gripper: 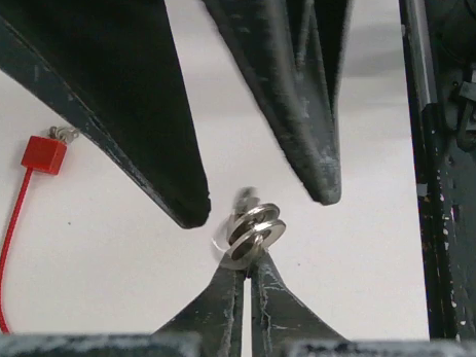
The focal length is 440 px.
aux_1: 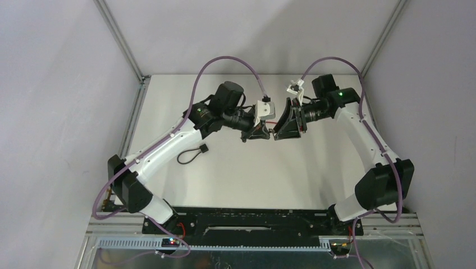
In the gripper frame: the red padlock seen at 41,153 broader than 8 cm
No.
